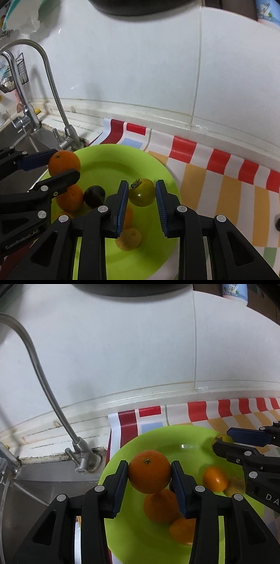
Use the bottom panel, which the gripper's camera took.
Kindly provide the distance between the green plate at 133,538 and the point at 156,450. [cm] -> About 12.7cm apart.
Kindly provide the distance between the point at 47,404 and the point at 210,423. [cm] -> About 34.6cm apart.
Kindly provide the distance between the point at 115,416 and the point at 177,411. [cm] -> About 12.0cm apart.
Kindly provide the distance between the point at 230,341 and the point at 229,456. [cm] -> About 22.8cm apart.
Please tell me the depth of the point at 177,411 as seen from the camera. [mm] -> Roughly 249mm from the viewpoint.
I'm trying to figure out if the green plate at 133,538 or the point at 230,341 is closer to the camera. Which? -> I'd say the green plate at 133,538.
